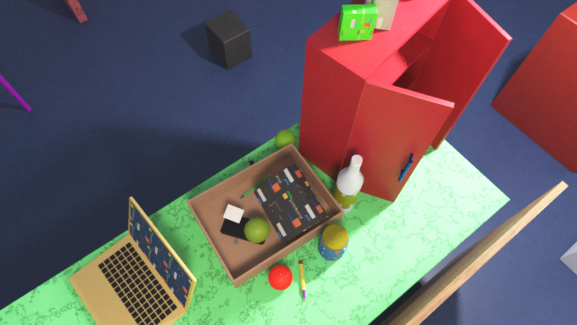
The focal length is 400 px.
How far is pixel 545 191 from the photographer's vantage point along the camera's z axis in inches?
81.83

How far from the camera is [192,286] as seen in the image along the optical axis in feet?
3.477

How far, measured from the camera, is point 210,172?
6.890ft

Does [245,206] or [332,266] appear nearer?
[332,266]

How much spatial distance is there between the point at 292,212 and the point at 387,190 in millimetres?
329

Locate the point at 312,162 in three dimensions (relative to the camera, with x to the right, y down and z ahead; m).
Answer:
(0.085, 0.001, 1.420)

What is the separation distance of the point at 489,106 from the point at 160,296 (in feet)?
6.720

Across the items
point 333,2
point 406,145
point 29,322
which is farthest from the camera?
point 333,2

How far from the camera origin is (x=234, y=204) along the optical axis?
1346 millimetres

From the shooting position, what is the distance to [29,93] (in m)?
2.324

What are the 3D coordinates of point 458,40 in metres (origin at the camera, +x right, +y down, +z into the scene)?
(0.480, -0.344, 1.135)

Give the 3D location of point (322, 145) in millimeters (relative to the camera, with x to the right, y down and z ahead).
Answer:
(107, -54, 1281)

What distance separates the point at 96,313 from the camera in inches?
45.98

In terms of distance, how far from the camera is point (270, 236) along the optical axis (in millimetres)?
1295

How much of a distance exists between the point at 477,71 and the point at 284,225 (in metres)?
0.704

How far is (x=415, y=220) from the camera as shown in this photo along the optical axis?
133.0 cm

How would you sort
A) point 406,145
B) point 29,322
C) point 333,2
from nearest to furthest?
point 406,145, point 29,322, point 333,2

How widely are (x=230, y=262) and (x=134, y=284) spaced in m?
0.288

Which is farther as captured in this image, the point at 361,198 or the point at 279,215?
the point at 361,198

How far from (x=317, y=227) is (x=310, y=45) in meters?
0.551

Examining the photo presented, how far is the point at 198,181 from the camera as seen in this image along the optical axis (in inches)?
81.66

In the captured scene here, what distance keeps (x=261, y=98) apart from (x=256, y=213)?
114.1 cm
